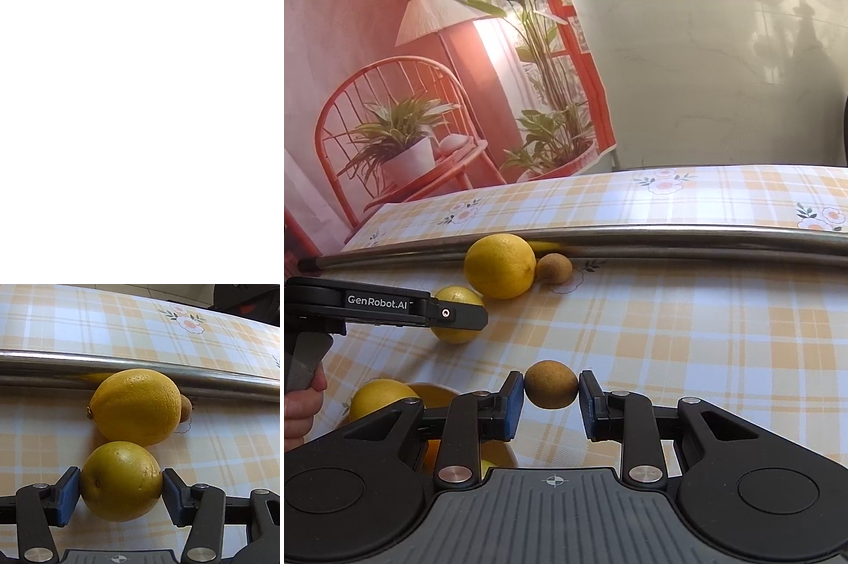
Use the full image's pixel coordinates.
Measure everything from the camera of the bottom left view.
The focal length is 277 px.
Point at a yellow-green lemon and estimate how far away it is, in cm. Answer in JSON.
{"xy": [121, 481], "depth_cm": 13.1}
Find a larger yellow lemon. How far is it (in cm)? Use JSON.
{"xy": [135, 407], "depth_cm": 17.1}
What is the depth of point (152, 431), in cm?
17.8
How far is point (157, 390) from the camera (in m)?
0.18
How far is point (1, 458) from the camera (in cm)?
16.8
